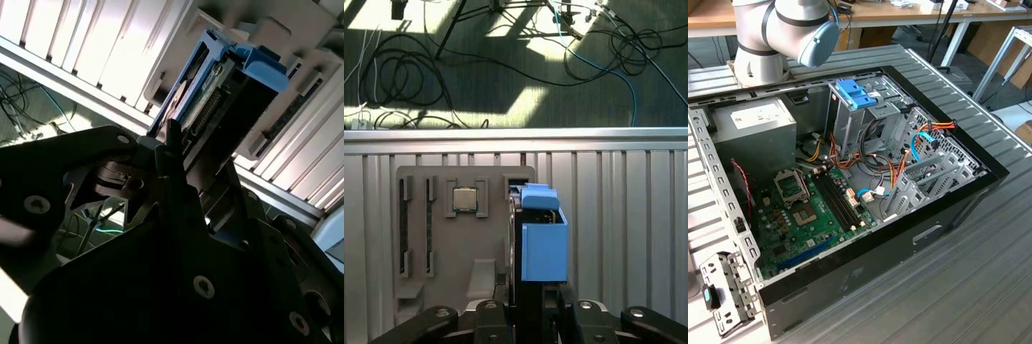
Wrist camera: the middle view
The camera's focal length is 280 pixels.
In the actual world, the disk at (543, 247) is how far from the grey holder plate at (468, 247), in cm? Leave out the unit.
33.2
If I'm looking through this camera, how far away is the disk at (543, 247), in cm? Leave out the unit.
11.7
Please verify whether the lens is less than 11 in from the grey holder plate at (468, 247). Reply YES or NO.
NO
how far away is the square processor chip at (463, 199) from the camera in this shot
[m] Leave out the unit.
0.415
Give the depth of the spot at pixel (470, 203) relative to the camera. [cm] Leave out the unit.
41.6
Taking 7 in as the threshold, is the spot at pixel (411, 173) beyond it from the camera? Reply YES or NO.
YES
